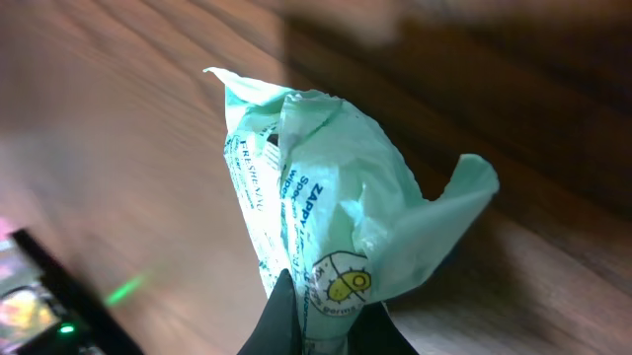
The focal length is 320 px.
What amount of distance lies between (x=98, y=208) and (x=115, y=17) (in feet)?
0.539

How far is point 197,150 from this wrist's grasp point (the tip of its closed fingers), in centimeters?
7.9

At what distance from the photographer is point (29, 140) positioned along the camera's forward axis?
0.860 feet

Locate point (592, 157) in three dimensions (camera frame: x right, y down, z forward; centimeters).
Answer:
(5.6, -0.4, 6.3)

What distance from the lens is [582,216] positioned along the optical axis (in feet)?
0.225

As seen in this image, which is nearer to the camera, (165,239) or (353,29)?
(353,29)

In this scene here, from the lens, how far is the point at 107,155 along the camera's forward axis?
190mm

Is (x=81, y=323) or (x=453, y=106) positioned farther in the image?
(x=81, y=323)

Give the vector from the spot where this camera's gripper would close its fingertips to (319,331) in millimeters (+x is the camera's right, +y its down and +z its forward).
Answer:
(1, -5, -33)

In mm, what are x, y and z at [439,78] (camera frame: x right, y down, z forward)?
(29, -22, 72)

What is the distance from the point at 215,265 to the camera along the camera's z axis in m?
0.173

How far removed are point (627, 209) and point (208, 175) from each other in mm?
133

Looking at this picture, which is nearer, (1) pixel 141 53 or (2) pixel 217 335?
(1) pixel 141 53

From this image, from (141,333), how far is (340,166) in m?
0.367

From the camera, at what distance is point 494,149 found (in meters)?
0.073

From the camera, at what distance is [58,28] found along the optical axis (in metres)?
0.157

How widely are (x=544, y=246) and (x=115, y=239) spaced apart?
0.899 ft

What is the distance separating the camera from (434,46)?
7.0 cm

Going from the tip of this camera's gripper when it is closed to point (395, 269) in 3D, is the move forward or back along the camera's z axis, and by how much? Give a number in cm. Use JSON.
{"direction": "back", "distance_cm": 3.0}

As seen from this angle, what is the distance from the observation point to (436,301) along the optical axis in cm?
10.0

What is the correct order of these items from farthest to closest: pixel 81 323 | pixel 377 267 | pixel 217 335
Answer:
1. pixel 81 323
2. pixel 217 335
3. pixel 377 267

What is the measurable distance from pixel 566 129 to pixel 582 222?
22 millimetres

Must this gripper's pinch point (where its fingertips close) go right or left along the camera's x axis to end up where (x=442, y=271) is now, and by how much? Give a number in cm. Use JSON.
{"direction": "right", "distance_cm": 3.9}

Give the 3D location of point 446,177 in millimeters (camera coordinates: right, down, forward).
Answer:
(34, 0, 81)

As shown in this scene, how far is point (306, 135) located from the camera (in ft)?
0.241

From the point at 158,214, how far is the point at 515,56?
18.4 cm

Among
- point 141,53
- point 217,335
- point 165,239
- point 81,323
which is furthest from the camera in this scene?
point 81,323
